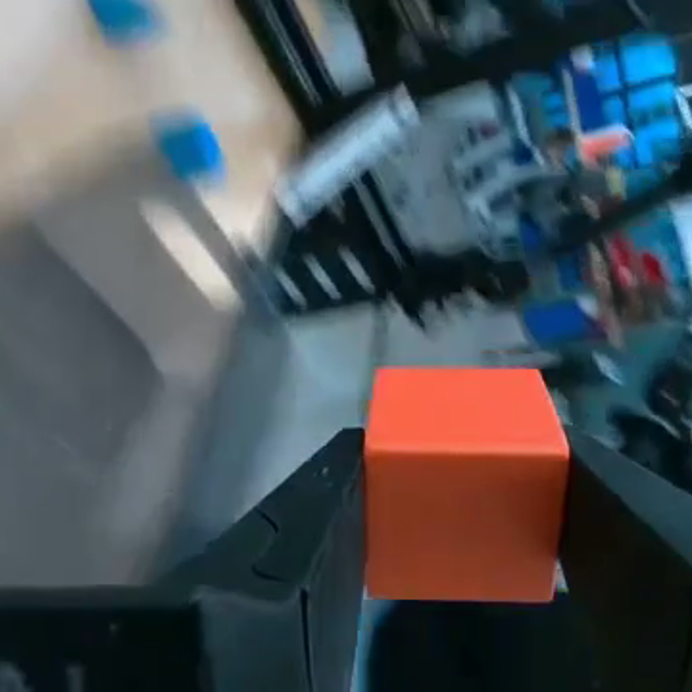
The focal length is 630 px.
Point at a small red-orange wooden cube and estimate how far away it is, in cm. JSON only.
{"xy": [468, 479], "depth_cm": 8.8}
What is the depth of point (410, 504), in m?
0.090
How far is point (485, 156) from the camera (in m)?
3.214
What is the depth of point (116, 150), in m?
0.344
